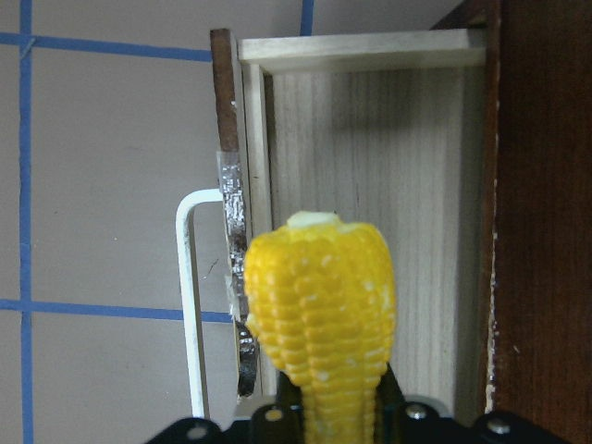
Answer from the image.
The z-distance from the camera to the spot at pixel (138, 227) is 41.6 centimeters.
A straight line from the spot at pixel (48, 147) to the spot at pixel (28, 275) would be 12.7 centimeters long.
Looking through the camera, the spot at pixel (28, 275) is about 42.1 centimeters away.
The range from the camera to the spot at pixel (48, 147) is 39.9 centimeters.
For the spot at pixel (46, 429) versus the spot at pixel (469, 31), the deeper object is the spot at pixel (46, 429).
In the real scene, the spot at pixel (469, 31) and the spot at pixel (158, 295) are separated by 35.4 centimeters, point to point.
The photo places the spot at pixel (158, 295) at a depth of 43.0 centimeters.
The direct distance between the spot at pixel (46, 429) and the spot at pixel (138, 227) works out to 24.4 centimeters.
